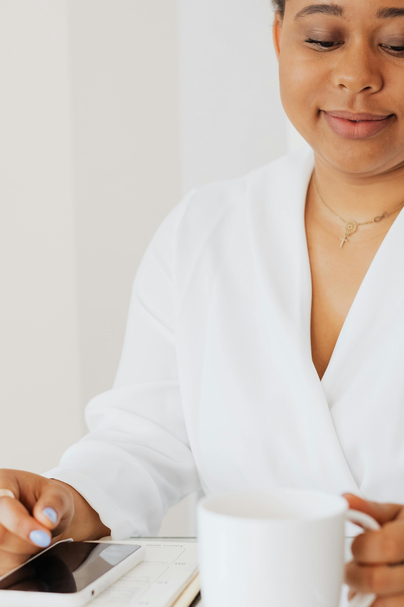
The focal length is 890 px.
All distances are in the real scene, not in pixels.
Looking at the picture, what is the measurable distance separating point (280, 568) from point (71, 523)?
0.45m

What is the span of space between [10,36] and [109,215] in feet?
1.37

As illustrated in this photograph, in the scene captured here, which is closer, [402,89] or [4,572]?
[4,572]

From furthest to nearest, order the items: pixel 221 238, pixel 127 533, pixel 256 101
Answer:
pixel 256 101 > pixel 221 238 > pixel 127 533

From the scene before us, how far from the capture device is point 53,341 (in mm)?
1934

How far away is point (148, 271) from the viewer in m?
1.33

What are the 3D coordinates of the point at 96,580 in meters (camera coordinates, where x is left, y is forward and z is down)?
(0.09, 0.74, 0.23)

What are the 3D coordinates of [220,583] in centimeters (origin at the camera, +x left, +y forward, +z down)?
(-1, 58, 18)

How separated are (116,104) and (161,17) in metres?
0.19

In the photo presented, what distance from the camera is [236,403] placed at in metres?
1.19

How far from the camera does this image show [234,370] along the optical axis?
120 cm

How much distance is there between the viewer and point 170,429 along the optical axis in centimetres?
124

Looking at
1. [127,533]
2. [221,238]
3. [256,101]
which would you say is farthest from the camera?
[256,101]

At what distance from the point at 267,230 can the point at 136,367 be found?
27cm

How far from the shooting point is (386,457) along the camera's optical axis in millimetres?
1113

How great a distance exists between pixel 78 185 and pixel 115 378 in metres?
0.55

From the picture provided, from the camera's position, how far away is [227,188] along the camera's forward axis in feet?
4.45

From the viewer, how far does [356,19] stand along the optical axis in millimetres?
1091

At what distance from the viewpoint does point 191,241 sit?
1.29 m

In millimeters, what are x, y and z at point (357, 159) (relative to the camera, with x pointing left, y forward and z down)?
(-201, 1167, -185)

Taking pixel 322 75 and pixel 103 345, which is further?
pixel 103 345

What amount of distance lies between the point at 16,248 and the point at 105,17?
1.68ft
